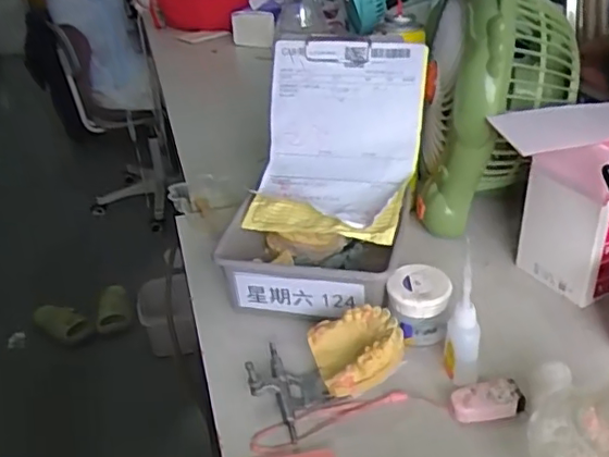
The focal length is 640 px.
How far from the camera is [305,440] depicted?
0.44 m

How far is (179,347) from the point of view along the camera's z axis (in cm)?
164.6

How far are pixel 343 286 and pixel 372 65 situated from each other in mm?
220

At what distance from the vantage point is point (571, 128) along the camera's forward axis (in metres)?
0.55

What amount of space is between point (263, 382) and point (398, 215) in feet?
0.63

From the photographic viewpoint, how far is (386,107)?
606mm

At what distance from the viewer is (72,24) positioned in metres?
2.00

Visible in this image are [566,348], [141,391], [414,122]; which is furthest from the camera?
[141,391]

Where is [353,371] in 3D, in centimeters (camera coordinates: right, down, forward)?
(3.4, 9.8, 44.4)

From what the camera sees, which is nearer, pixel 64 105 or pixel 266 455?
pixel 266 455

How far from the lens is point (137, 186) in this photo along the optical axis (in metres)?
2.30

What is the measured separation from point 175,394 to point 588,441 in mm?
1432

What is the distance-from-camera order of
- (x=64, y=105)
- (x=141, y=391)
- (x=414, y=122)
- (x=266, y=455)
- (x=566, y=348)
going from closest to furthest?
(x=266, y=455) < (x=566, y=348) < (x=414, y=122) < (x=141, y=391) < (x=64, y=105)

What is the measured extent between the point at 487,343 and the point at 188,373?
3.961 ft

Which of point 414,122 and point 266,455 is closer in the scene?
point 266,455

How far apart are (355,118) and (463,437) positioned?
309 millimetres

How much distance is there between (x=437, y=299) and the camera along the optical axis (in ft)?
1.63

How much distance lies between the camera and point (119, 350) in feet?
5.70

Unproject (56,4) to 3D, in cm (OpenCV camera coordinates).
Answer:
(-79.1, -71.2, 205.1)

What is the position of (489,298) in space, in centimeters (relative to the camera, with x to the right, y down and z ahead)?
(16.9, 6.4, 58.7)

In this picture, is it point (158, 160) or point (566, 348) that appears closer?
point (566, 348)

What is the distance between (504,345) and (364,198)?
0.570ft

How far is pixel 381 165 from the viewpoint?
1.960 feet
